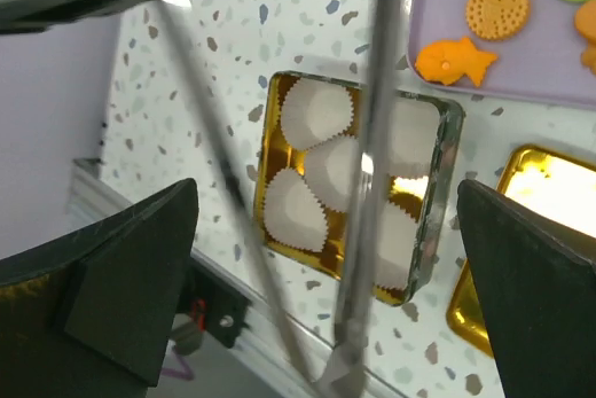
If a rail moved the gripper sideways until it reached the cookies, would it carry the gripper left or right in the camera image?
right
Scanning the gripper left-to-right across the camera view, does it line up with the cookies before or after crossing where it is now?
after
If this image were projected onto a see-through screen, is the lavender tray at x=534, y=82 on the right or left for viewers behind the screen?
left
